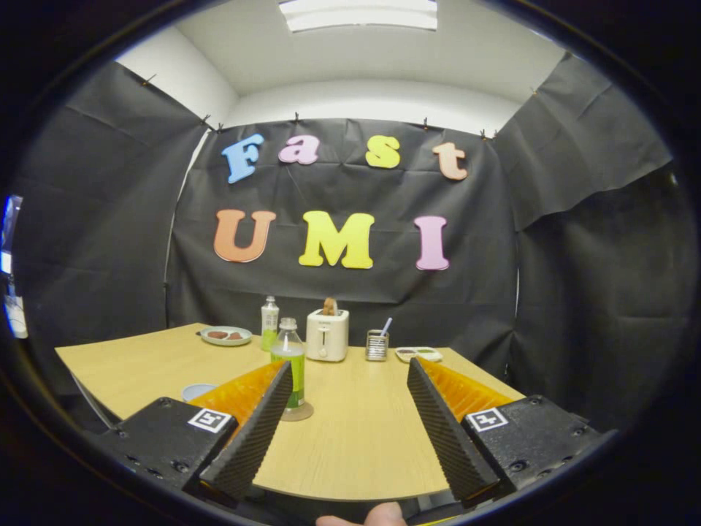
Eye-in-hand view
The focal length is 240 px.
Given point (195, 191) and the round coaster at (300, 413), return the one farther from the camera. Point (195, 191)
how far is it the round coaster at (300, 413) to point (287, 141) 140.8 centimeters
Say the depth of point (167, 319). 99.7 centimeters
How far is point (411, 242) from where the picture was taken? 100.5 centimeters
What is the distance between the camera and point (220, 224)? 107.3 centimeters
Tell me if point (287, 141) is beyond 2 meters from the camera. No
